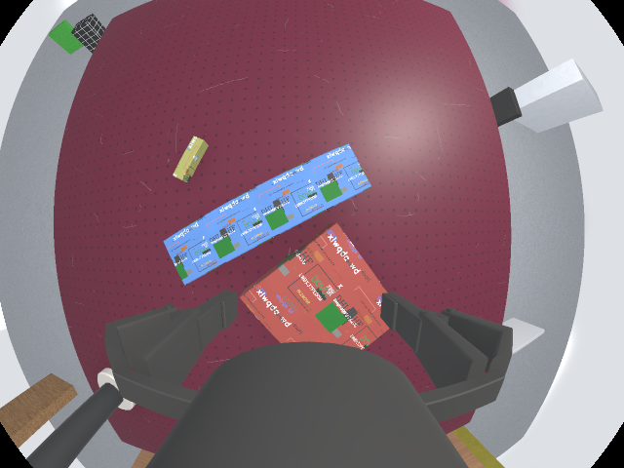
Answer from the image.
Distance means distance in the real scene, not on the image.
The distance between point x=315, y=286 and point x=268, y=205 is 10 cm.
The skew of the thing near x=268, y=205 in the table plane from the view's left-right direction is 27 degrees.
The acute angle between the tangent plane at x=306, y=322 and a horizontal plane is 0 degrees.
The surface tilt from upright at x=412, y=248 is 90 degrees.
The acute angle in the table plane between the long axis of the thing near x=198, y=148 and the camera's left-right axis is 64 degrees.
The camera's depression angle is 84 degrees.
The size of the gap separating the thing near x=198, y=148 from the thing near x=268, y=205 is 7 cm.
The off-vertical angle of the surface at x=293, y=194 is 90 degrees.
